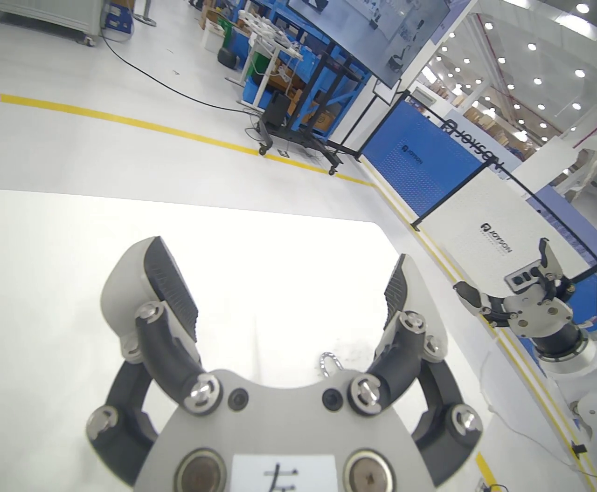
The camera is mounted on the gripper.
**Question:** Find out if pixel (295, 284) is farther than 0.7 m from the camera
Yes or no?
**Answer:** No

**Question:** Tell me which of pixel (188, 282) and pixel (311, 134) is more distant from the lens. Answer in a sentence.
**Answer:** Pixel (311, 134) lies farther out.

**Question:** How much further from the lens than pixel (489, 217) is pixel (472, 83)? Report lengths in m. Answer in a sentence.
**Answer:** I'd say 3.14 m.

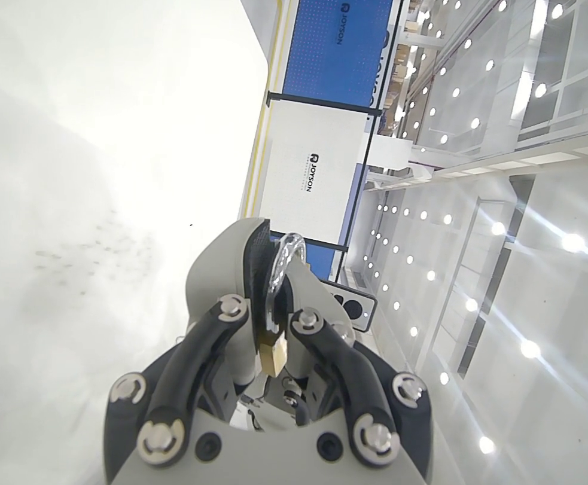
**Question:** Find out if pixel (87, 332) is farther than 0.1 m from the camera
Yes or no?
**Answer:** Yes

**Question:** Tell me which of pixel (170, 37) and pixel (69, 148) is more distant from the lens. Answer in a sentence.
**Answer:** Pixel (170, 37) lies farther out.

